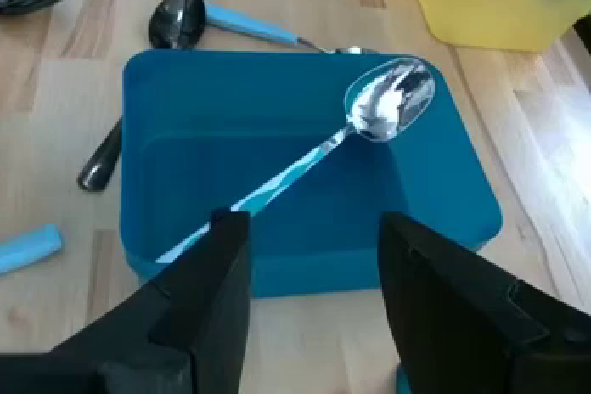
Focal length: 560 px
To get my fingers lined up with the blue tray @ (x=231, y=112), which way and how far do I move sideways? 3.8 cm left.
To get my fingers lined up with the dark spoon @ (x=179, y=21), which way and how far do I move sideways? 7.7 cm left.
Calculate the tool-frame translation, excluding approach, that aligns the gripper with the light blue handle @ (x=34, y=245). 13.3 cm left, 8.9 cm down.
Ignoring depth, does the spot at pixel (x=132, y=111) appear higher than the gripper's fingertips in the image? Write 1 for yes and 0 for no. 1.
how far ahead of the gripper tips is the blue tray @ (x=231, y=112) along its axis 23.1 cm.
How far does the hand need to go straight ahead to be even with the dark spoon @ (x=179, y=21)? 29.0 cm.
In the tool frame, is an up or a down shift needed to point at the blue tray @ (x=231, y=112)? Down.
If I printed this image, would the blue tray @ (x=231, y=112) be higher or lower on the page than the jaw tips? Higher.
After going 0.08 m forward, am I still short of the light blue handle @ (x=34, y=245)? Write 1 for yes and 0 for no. 1
